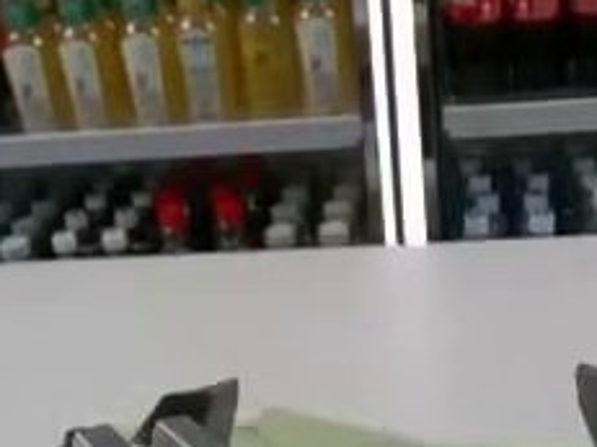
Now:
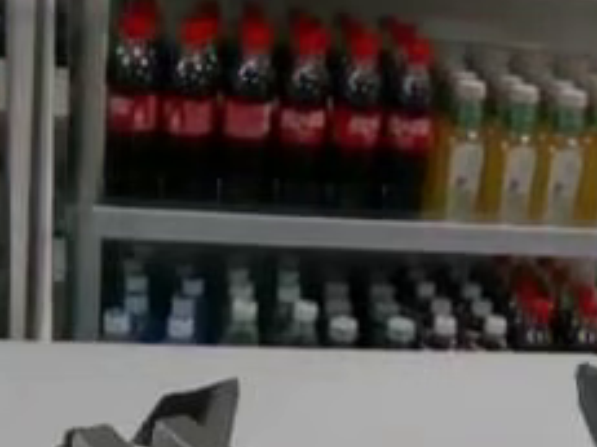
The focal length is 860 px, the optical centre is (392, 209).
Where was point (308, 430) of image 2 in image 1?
out of view
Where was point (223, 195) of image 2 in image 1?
[575, 80]
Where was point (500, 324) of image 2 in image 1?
out of view
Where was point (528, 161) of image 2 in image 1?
out of view
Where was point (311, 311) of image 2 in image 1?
out of view
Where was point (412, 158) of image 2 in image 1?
out of view
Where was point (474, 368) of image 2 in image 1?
out of view
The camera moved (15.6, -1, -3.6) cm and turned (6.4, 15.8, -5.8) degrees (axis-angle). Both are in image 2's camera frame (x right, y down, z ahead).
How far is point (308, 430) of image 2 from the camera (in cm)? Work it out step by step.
Match in image 1: out of view, so can't triangulate
Estimated depth ≈ 48.9 cm
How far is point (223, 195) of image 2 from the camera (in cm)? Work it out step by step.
Match in image 1: (575, 80)
Lens distortion: small
With the camera's turn undone = (575, 80) rotated by (-6.4, -15.8, 5.8) degrees = (342, 186)
Disparity in x = 342 - 223 = 119 px
Pixels from centre = 342 - 392 = -50 px
Depth = (focal length × move right - pixels from centre × move ahead) / disparity = (860 × 15.6 - (-50) × (-3.6)) / 119 = (13416 - 180) / 119 = 13236 / 119 = 111.2 cm
